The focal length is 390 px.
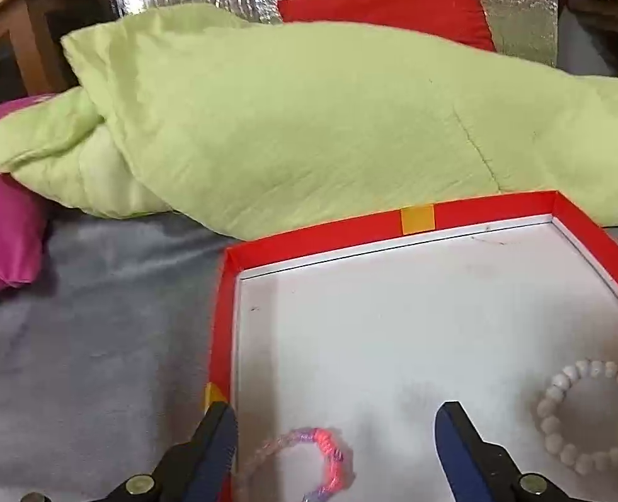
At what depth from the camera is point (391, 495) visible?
0.14 metres

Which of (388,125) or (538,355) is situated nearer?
(538,355)

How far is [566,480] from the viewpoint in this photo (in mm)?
123

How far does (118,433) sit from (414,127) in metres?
0.29

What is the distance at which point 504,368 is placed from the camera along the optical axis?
181mm

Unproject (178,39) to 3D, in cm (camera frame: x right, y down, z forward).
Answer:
(-12.7, -20.9, 32.1)

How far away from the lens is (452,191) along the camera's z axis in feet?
0.93

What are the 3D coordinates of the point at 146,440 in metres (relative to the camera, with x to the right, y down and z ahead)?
(-0.097, 0.106, 0.190)

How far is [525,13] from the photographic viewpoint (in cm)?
64.9

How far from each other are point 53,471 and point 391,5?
84.8cm

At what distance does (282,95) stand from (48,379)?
0.930ft

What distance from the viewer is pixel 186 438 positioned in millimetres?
187

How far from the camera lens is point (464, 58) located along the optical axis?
27.3 centimetres

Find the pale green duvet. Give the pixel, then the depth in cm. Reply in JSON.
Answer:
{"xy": [365, 130], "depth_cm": 26.8}

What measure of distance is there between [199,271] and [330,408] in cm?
18.2

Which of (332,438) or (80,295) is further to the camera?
(80,295)

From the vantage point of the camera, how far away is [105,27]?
0.31 metres

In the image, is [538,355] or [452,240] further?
[452,240]
